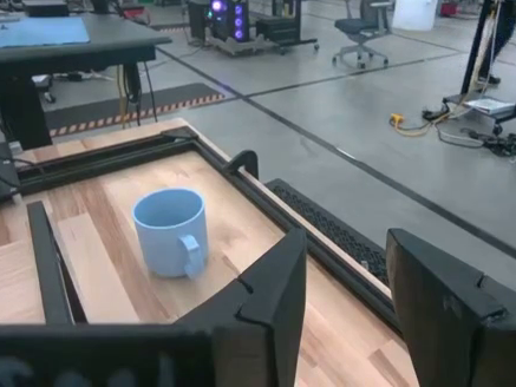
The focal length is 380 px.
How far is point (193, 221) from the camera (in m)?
0.450
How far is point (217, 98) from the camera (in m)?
3.413
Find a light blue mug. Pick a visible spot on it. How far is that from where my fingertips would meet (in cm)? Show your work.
Where the fingertips would meet: at (346, 241), depth ≈ 10.9 cm
Light blue mug: at (170, 210), depth ≈ 50.9 cm
Ahead = object depth - fingertip depth = 50.9 - 10.9 = 40.0 cm
Right of the fingertips ≈ -19.5 cm
Down from the fingertips ≈ 2.7 cm
Distance = sqrt(ahead^2 + right^2 + down^2) = sqrt(40.0^2 + (-19.5)^2 + 2.7^2) = 44.6 cm
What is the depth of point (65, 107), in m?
3.072
